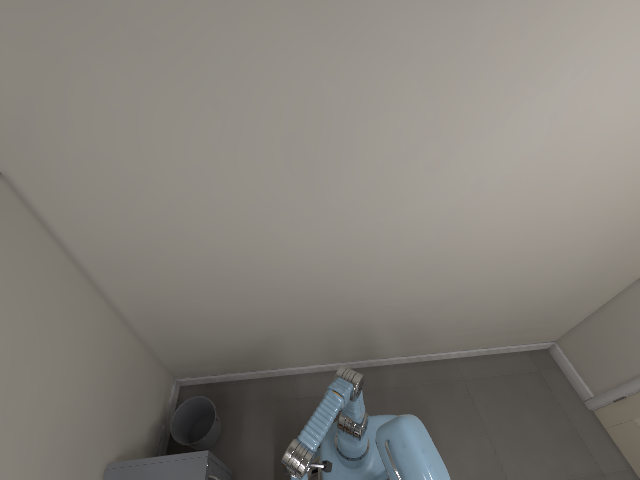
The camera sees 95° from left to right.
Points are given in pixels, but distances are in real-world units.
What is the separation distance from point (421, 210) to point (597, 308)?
1741mm

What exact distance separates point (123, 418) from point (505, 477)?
211.7 cm

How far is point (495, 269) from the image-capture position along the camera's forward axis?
4.777 feet

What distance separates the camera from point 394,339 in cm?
189.6

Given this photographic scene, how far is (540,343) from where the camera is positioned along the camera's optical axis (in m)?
2.228

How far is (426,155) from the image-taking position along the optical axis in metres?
0.944

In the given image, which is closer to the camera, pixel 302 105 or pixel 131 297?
pixel 302 105

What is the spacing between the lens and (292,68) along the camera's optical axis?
2.372 feet

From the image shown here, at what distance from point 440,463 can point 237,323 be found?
42.99 inches

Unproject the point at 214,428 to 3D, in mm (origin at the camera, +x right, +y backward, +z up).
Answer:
(-601, -1663, -1074)

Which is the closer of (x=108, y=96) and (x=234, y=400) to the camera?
(x=108, y=96)

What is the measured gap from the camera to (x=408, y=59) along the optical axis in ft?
2.424

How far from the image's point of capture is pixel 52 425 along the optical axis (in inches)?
37.52

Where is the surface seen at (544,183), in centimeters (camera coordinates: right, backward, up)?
(83.7, -108.8, 21.1)

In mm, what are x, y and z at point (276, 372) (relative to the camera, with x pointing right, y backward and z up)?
(-301, -2021, -918)

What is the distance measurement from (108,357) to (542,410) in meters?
2.619

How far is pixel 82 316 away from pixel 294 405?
1.374m

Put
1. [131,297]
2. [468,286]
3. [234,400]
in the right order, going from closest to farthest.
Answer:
[131,297] < [468,286] < [234,400]

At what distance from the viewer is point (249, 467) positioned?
5.588 feet

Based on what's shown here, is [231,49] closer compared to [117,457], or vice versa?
[231,49]

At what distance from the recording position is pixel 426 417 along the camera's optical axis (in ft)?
6.324

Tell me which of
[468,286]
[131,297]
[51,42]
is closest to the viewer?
[51,42]

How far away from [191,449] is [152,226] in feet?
4.944
